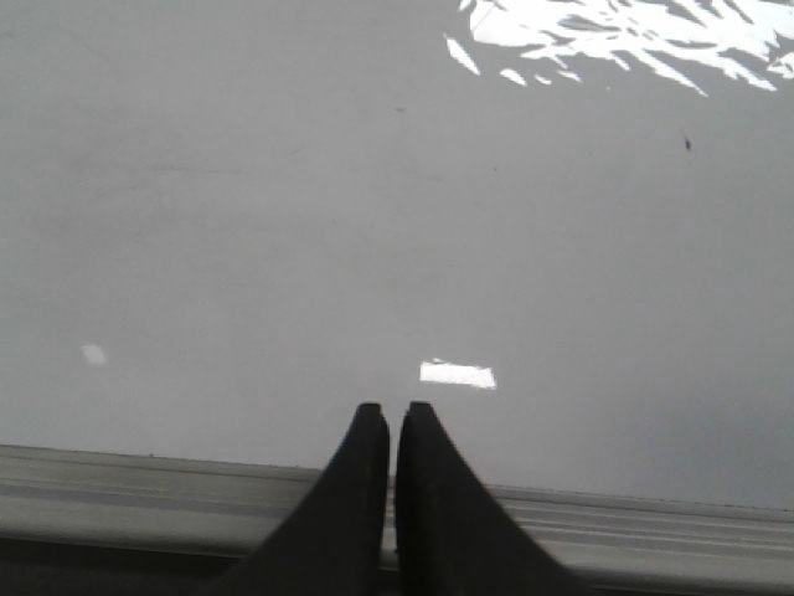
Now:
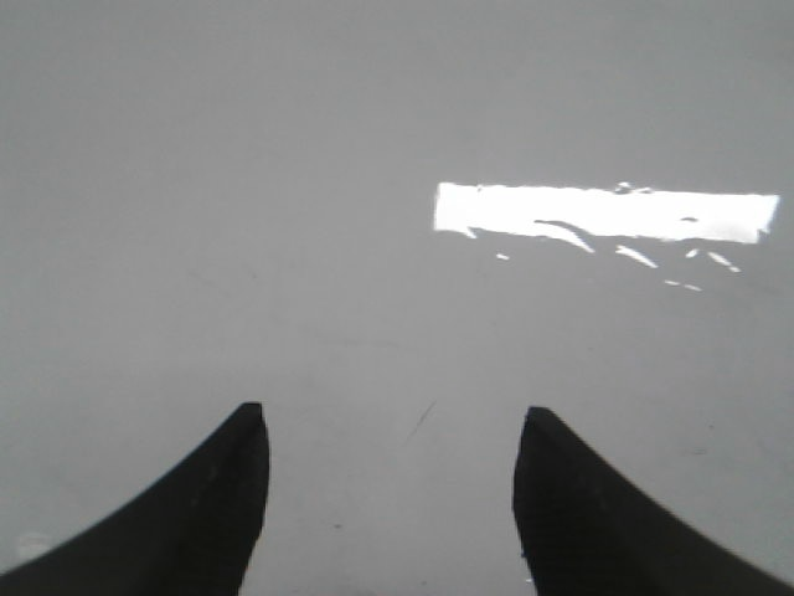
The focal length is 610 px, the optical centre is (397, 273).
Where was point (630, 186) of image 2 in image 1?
out of view
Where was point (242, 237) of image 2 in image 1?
out of view
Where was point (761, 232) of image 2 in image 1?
out of view
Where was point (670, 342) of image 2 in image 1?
out of view
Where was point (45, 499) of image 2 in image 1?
[73, 65]
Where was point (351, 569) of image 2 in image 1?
[415, 154]
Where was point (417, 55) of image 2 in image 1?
out of view
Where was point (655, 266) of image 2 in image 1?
out of view
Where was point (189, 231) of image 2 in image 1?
out of view
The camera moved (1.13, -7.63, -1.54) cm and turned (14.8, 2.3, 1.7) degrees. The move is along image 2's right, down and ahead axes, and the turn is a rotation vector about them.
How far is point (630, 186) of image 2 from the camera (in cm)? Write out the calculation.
Match in image 1: out of view, so can't triangulate
Depth ~ 22.6 cm
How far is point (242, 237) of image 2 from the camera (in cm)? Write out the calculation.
Match in image 1: out of view, so can't triangulate
Depth ~ 21.3 cm
